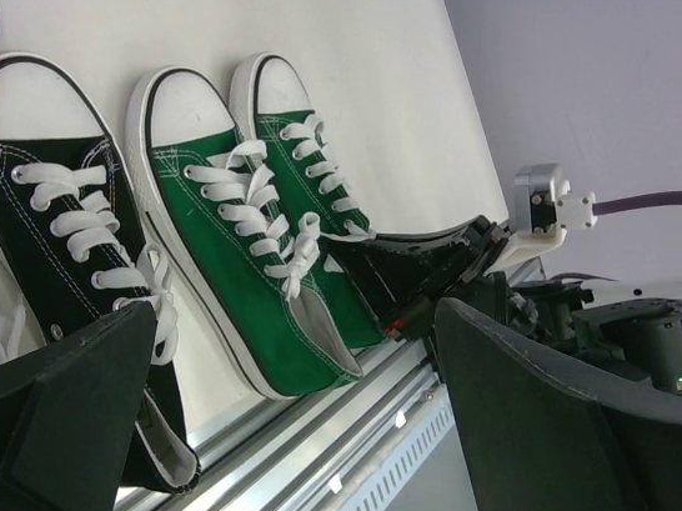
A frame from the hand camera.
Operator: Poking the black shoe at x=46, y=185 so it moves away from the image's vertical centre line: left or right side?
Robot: Right
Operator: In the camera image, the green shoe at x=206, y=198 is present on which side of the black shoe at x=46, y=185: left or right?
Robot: Right
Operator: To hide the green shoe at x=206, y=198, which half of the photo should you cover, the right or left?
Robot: Left
